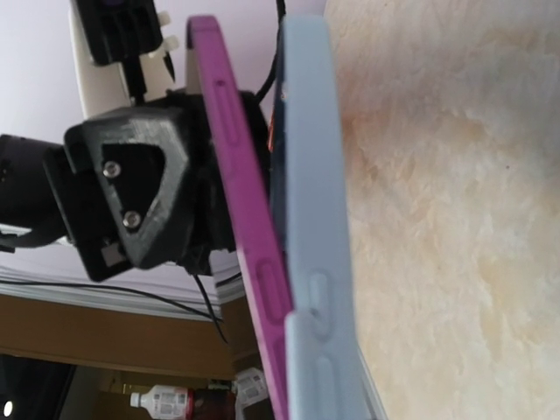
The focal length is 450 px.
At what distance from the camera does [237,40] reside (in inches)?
25.51

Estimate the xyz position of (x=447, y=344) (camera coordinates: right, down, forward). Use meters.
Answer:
(0.090, 0.070, 0.219)

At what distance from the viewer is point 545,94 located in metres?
0.169

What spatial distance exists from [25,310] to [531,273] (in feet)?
5.725

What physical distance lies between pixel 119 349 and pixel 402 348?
1516 millimetres

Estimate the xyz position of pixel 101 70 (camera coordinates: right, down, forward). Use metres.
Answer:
(-0.082, -0.066, 0.197)

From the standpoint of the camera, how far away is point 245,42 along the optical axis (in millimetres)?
650

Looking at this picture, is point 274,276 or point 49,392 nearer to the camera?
point 274,276

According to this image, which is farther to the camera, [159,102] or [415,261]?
[415,261]

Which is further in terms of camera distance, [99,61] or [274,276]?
[99,61]

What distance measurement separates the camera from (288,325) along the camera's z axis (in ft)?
0.292

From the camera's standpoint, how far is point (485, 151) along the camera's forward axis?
0.210 meters

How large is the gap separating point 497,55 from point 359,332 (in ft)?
0.737

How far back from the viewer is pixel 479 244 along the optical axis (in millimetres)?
206

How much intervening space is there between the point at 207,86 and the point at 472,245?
15.8cm

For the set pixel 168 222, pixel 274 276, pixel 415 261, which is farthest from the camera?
pixel 415 261

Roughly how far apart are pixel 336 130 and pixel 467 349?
0.493 ft

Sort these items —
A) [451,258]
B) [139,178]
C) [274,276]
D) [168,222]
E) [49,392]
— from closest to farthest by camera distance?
[274,276] < [168,222] < [139,178] < [451,258] < [49,392]

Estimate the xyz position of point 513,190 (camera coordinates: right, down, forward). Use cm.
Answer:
(10.7, -0.9, 18.6)

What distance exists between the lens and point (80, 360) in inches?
60.13

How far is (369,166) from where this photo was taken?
0.366 m

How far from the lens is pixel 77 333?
154.5 centimetres

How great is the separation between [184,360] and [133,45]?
5.109 ft
